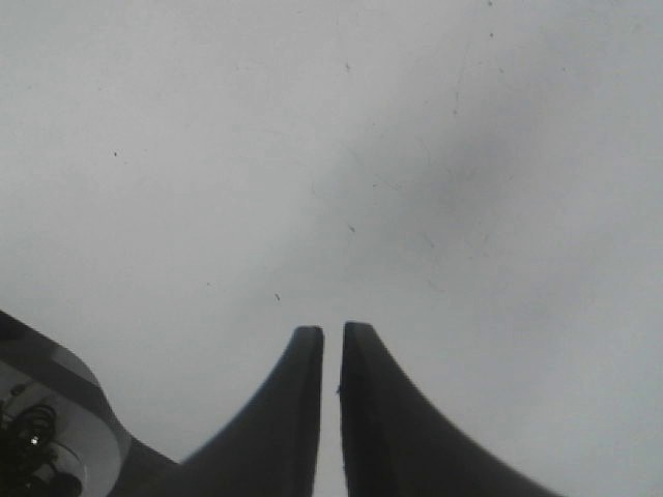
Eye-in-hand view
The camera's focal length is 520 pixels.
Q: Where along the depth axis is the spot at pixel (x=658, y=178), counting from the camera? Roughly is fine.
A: 0.29 m
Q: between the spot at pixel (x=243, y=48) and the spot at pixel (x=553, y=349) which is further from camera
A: the spot at pixel (x=553, y=349)
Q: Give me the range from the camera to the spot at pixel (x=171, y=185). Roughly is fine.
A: 0.26 m
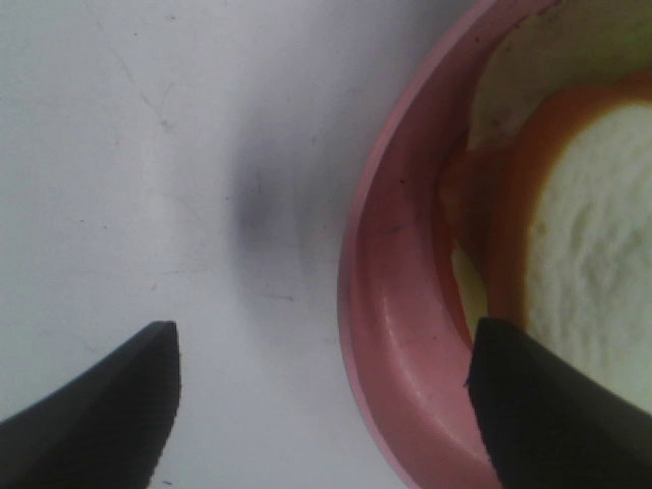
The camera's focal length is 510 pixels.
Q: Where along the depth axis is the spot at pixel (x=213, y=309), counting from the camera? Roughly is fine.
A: 0.18 m
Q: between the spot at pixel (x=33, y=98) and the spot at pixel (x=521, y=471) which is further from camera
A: the spot at pixel (x=33, y=98)
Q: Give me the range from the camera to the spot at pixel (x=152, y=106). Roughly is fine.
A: 0.16 m
